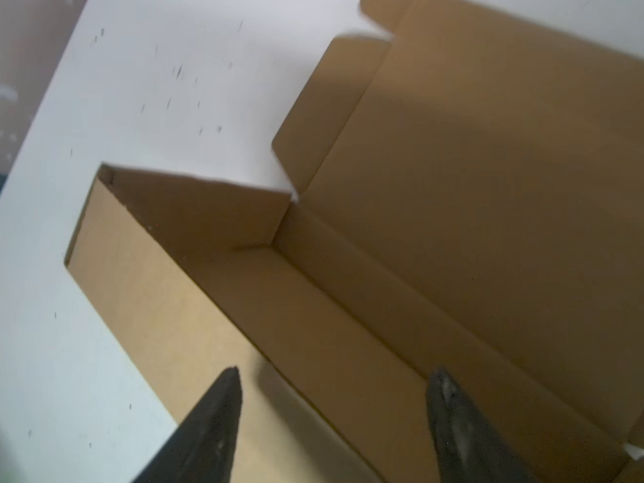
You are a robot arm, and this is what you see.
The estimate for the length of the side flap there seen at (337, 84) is 14.0 cm.
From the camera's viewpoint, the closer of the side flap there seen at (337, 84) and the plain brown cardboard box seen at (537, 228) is the plain brown cardboard box.
